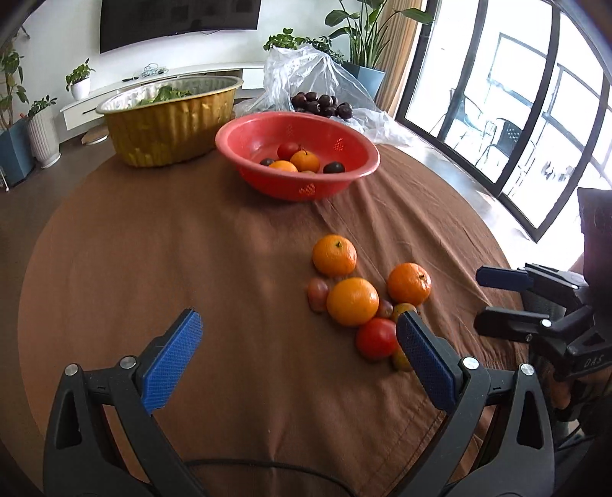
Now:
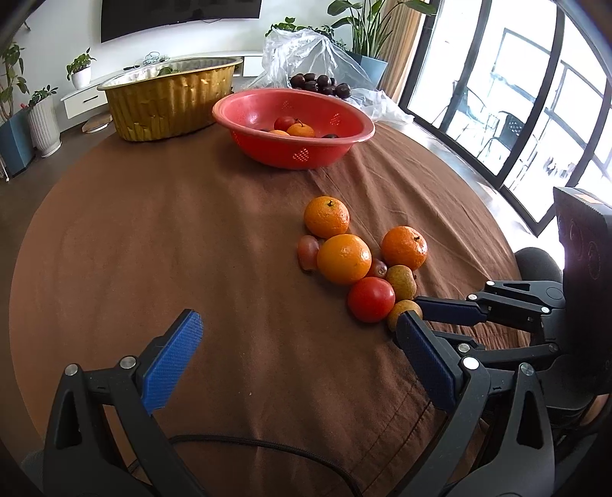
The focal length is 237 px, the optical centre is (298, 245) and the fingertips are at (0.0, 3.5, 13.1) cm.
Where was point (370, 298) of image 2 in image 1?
[376, 338]
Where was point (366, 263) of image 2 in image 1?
[373, 306]
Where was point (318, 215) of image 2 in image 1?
[326, 257]
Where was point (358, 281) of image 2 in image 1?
[366, 323]
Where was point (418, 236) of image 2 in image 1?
[423, 273]
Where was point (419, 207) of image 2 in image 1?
[422, 236]
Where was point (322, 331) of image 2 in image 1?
[332, 369]
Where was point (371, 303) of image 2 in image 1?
[378, 342]
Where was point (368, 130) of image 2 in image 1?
[373, 160]
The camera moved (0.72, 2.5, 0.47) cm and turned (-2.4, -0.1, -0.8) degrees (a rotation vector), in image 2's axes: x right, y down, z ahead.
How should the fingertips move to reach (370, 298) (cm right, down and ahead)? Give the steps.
In image 1: (376, 338)
Lens distortion: too large to triangulate
Depth ≈ 14.3 cm
Right of the camera ≈ 4.5 cm
Down from the camera ≈ 3.4 cm
Offset = (right, down, depth) − fingertips = (4.5, 3.4, 14.3) − (0.0, 3.5, 13.1) = (4.5, -0.1, 1.2) cm
Is that point where the fingertips would close? maybe
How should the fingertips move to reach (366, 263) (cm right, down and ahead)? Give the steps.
In image 1: (373, 306)
Lens distortion: too large to triangulate
Depth ≈ 15.5 cm
Right of the camera ≈ 4.6 cm
Down from the camera ≈ 1.3 cm
Offset = (right, down, depth) − fingertips = (4.6, 1.3, 15.5) − (0.0, 3.5, 13.1) = (4.6, -2.2, 2.4) cm
Is that point where the fingertips would close? no
